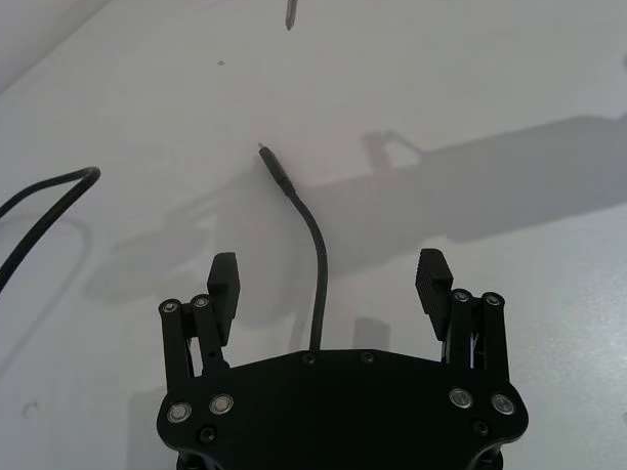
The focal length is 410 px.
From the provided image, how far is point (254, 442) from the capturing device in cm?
9.7

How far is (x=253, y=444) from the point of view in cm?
9.6

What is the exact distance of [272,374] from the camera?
0.11 m

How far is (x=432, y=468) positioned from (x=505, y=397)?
3.0cm

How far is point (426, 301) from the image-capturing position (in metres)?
0.17

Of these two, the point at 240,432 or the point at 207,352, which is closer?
the point at 240,432

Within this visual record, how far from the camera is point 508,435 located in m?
0.10

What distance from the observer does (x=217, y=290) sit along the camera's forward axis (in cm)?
16.1

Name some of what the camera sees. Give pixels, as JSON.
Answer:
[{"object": "cable", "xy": [322, 269]}]

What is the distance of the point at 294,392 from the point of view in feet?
0.35

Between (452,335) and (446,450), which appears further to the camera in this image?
(452,335)

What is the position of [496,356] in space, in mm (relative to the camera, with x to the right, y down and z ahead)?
(60, 40, 132)

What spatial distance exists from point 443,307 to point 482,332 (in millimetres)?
18

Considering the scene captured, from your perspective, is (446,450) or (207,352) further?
(207,352)

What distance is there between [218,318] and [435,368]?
0.266 ft

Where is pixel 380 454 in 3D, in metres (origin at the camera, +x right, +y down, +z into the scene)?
(0.016, 0.051, 0.094)

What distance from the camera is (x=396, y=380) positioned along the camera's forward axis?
110mm

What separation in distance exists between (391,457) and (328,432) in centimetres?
1.6
